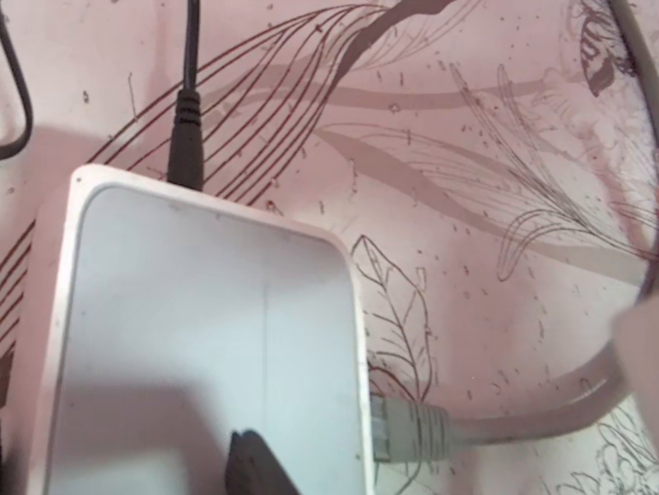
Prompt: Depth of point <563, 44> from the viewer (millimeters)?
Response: 287 mm

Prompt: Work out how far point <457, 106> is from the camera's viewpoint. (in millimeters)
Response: 221 mm

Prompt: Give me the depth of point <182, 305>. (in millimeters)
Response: 99 mm

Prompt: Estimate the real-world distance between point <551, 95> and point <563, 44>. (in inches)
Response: 1.4 in

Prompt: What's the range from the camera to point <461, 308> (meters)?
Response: 0.194 m

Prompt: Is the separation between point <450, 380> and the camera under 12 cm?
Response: no

